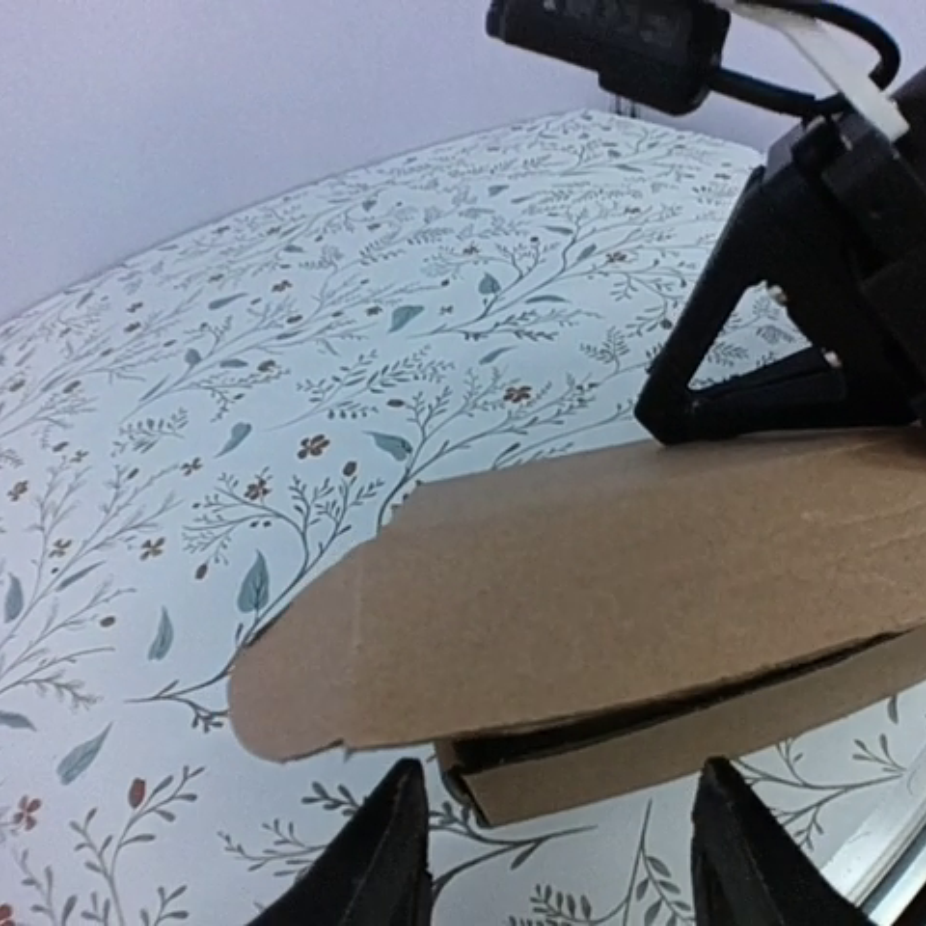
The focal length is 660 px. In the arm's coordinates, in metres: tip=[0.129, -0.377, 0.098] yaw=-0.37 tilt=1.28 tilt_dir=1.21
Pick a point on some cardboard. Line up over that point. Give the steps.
Cardboard: pixel (595, 622)
Going straight down, the gripper lands at: (563, 793)
Error right in the image ≈ 0.006 m
Error up in the image ≈ 0.021 m
Image right, in the arm's axes = (cos(yaw), sin(yaw)) = (cos(-0.37), sin(-0.37)) = (0.932, -0.362)
Image up, in the arm's axes = (-sin(yaw), cos(yaw)) = (0.362, 0.932)
Move = error right × image right + error up × image up = 0.006 × (0.932, -0.362) + 0.021 × (0.362, 0.932) = (0.013, 0.017) m
Target = tip + move = (0.129, -0.377) + (0.013, 0.017) = (0.142, -0.360) m
Length of the move = √(0.013² + 0.017²) = 0.021 m
Lined up already (within 0.02 m)? 0.021 ≥ 0.02, so no
